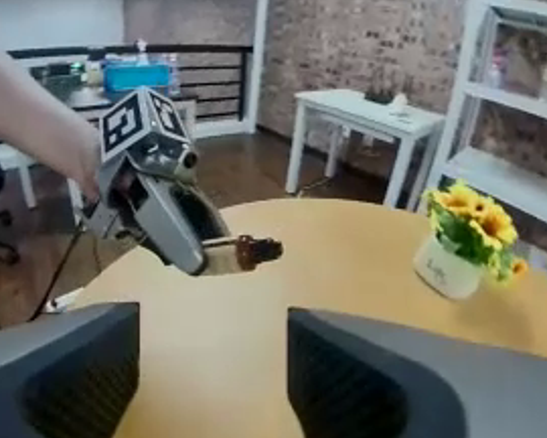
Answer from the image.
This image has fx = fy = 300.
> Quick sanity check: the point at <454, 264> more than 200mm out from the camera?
yep
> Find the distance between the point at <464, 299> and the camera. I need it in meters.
0.543m
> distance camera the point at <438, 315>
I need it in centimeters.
51.4cm
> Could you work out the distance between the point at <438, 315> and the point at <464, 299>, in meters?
0.075m
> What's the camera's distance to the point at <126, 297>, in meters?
0.444m
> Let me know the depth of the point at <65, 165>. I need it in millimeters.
286mm
